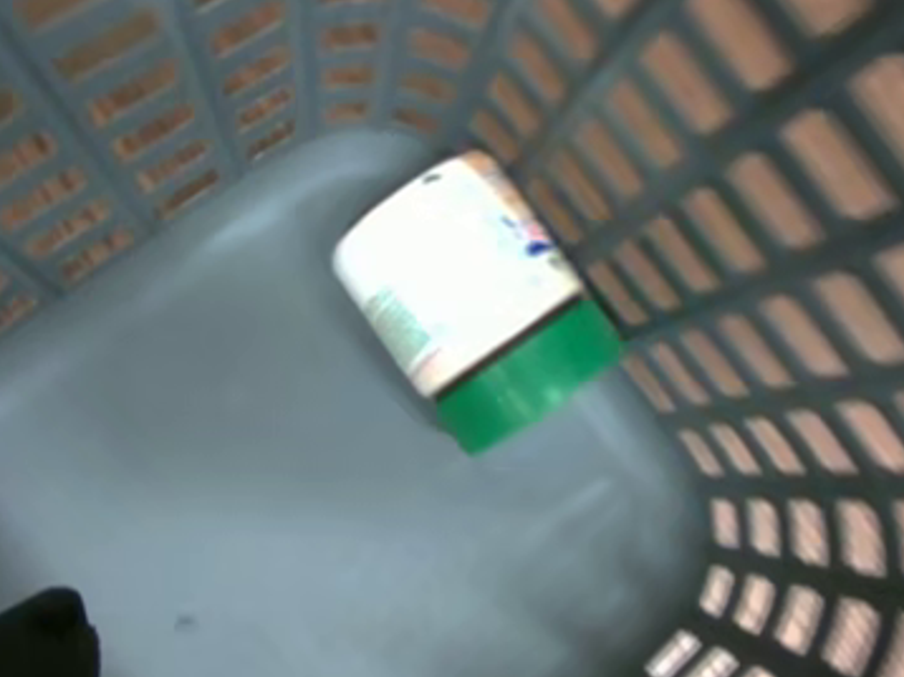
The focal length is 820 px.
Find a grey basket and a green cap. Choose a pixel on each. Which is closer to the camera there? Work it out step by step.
Grey basket: at (892, 127), depth ~ 15.7 cm
Green cap: at (523, 385), depth ~ 25.8 cm
Depths: 15.7 < 25.8
Closer: grey basket
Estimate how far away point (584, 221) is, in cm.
26.7
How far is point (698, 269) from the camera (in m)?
0.234
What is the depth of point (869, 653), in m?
0.226
